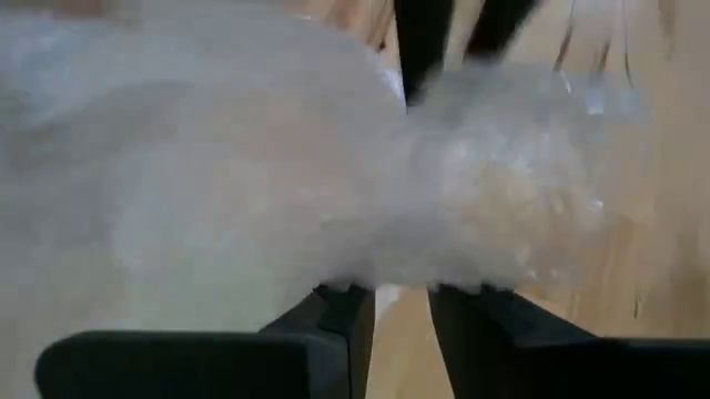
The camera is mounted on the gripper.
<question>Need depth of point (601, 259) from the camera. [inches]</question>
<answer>10</answer>
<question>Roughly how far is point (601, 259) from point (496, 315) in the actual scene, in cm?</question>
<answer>23</answer>
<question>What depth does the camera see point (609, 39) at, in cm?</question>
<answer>30</answer>
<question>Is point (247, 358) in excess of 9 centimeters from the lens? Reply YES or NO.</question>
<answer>NO</answer>
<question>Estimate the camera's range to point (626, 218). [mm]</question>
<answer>251</answer>
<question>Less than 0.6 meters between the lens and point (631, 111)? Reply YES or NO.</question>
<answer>YES</answer>
